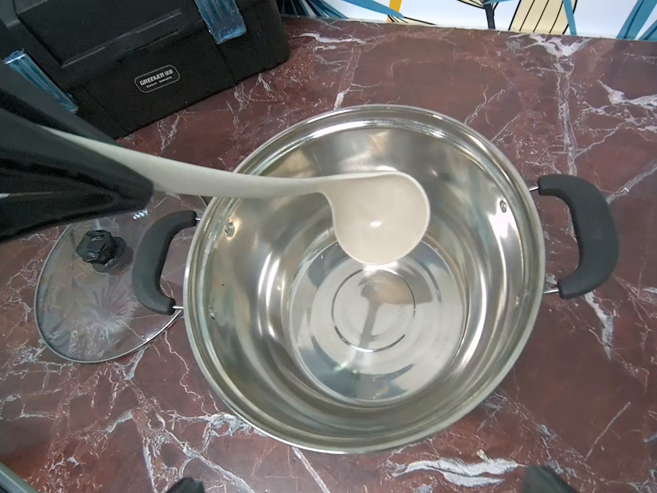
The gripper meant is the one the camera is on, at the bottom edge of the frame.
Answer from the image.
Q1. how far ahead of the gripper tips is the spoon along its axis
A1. roughly 22.9 centimetres

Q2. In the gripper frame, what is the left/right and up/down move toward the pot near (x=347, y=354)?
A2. 1.5 centimetres left, 11.4 centimetres down

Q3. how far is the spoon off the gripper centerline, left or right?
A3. 1.2 centimetres right

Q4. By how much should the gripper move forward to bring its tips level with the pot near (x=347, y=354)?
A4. roughly 21.2 centimetres

